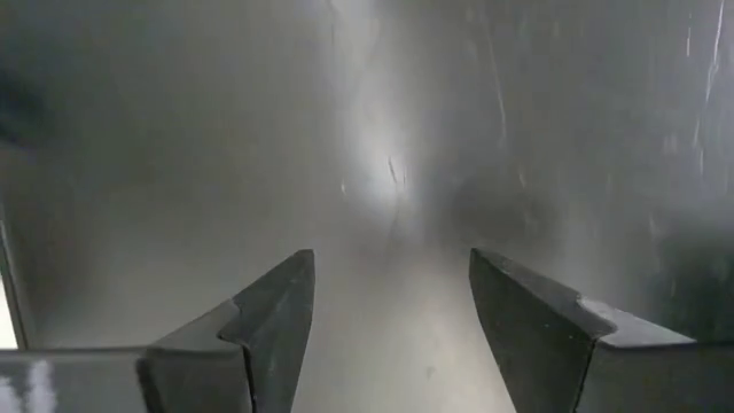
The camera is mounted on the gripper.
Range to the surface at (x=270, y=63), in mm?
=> 223 millimetres
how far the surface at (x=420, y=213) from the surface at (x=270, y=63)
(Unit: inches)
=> 5.0 inches
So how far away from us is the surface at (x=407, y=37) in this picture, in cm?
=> 20.4 centimetres
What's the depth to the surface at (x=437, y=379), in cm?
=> 20.6 centimetres
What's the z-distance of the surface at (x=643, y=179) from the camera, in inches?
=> 7.1 inches
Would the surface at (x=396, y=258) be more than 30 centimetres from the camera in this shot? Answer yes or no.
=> no
